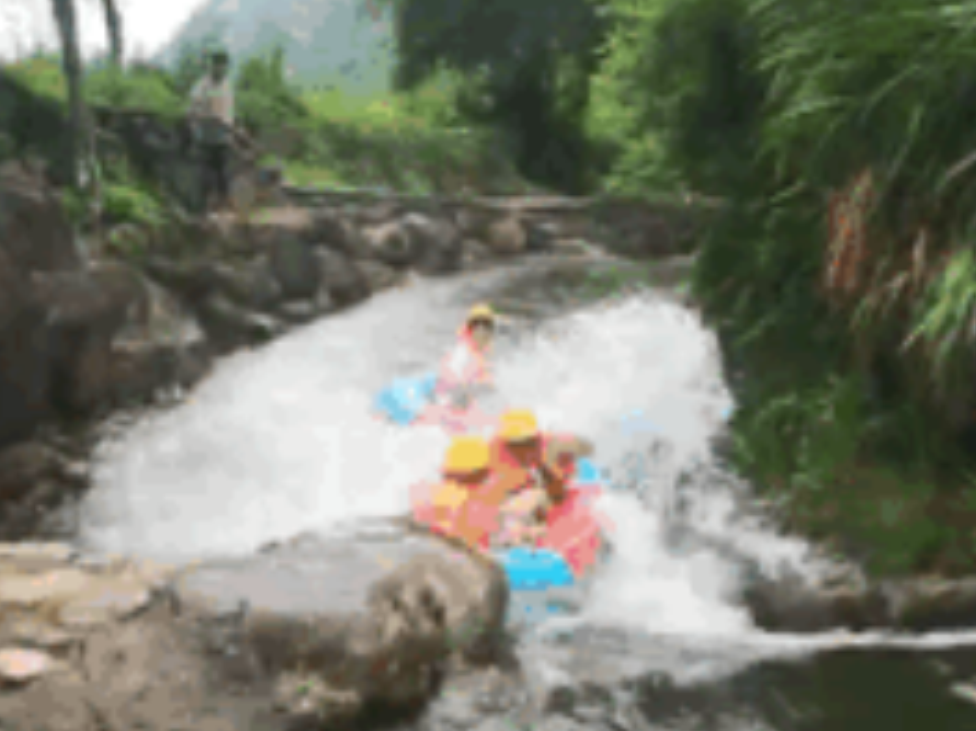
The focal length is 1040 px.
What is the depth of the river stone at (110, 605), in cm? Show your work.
Edges: (58, 616), (152, 591)
Physical span ~ 30.2 cm
Span in the image = sqrt((152 - 58)**2 + (616 - 591)**2) = 97 px
Depth = focal length * physical span / span in the image = 1040 * 30.2 / 97 = 323.8 cm
